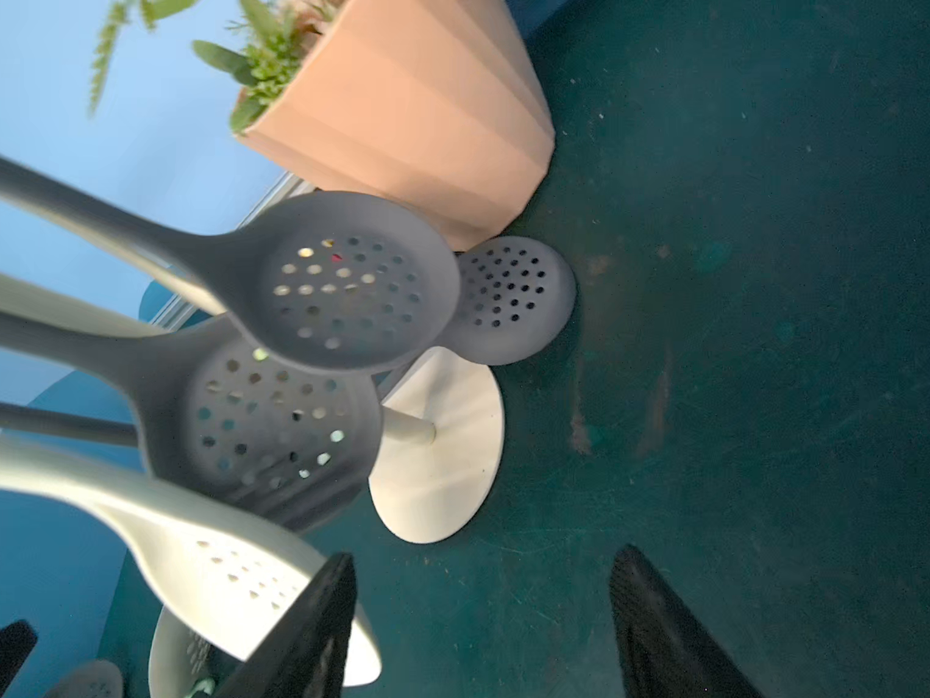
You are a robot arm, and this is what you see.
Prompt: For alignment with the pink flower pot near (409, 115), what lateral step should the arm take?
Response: Left 0.042 metres

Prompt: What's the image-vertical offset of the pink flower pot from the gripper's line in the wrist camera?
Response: Up 0.091 metres

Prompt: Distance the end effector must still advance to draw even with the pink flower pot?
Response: About 0.209 metres

